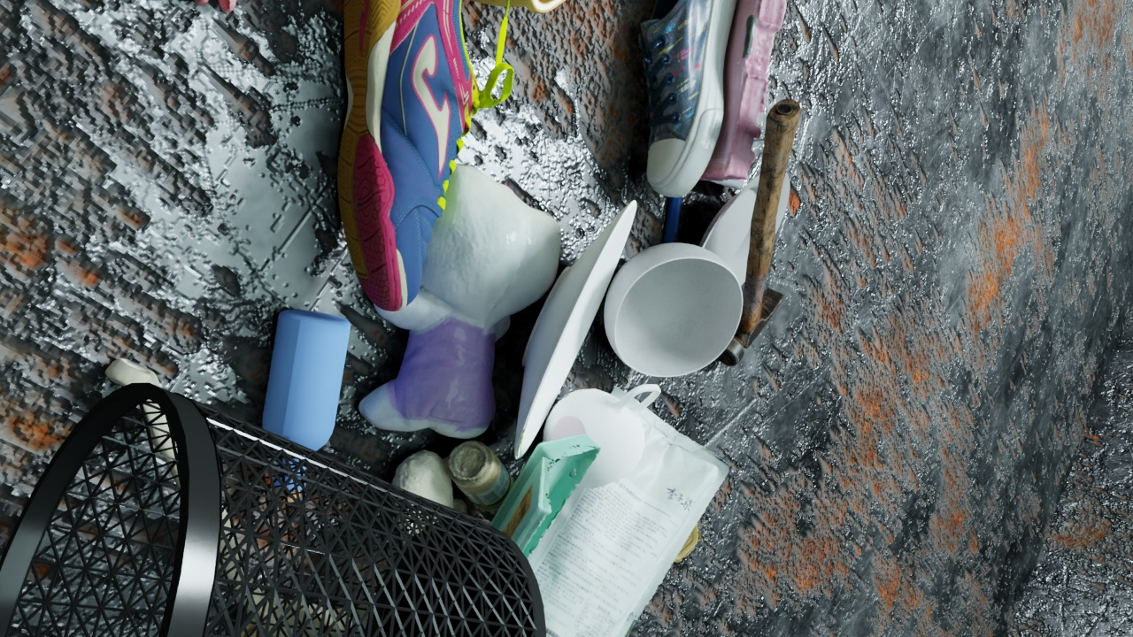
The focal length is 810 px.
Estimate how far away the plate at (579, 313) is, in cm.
66.5
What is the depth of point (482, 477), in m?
0.654
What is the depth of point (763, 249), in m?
0.816
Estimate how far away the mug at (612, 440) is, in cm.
74.1
